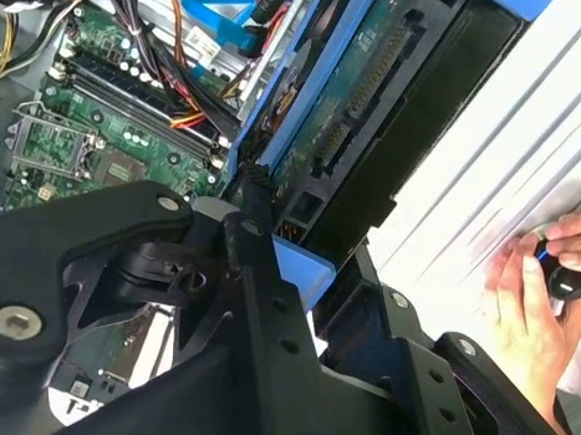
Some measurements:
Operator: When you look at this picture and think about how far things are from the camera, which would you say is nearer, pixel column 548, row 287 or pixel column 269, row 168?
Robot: pixel column 269, row 168
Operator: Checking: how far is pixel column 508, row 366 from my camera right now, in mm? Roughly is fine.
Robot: ~504 mm
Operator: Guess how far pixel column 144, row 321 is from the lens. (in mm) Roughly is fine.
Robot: ~491 mm
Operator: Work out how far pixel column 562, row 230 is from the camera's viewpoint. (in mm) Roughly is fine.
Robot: ~463 mm
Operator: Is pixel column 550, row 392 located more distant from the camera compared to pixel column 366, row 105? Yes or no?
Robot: yes
